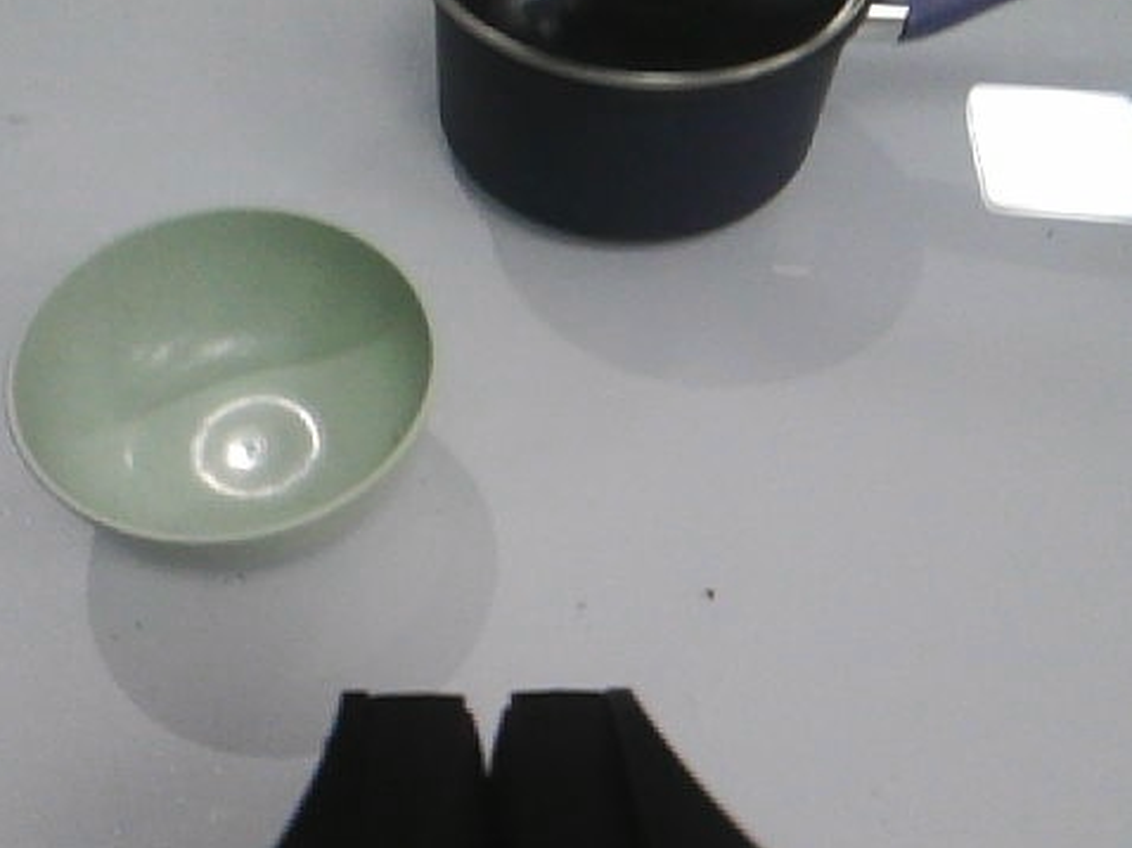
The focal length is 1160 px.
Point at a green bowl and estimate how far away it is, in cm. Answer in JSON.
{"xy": [223, 375], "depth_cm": 43.3}
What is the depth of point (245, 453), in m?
0.416
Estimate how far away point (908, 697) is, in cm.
36.8
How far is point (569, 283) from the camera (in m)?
0.459
